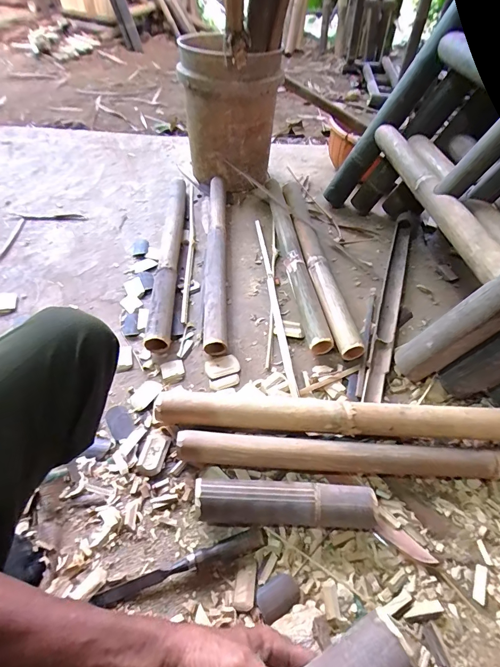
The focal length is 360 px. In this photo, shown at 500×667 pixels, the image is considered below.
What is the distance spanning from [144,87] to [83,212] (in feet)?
4.793

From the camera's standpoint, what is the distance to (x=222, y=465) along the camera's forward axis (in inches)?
23.04

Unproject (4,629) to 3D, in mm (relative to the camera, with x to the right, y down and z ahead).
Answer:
(-186, 225, 273)

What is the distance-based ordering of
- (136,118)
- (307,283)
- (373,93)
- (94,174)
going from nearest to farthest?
(307,283)
(94,174)
(136,118)
(373,93)

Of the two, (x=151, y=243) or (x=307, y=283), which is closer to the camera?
(x=307, y=283)

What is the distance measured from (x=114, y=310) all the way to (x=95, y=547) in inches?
18.81

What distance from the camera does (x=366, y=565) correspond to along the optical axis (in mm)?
525

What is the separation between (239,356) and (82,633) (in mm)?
513

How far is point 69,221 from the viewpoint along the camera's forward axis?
100.5cm

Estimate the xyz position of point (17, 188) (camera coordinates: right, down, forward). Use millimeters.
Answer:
(-715, -447, 1086)

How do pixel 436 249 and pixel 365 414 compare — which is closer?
pixel 365 414

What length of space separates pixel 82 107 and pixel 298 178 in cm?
140.5

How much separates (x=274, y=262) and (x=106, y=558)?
710 millimetres

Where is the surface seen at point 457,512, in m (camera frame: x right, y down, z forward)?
(0.328, 0.283, 0.571)

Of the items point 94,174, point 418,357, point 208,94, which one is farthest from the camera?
point 94,174

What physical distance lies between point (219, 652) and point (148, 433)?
1.212 ft

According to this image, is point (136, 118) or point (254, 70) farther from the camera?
point (136, 118)

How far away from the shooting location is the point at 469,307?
60.4cm

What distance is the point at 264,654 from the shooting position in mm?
319

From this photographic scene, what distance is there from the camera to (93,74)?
75.42 inches

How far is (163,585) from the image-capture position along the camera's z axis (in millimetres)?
497

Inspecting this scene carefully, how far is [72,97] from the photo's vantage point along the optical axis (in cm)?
186.4

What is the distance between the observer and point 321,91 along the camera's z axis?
2186 millimetres
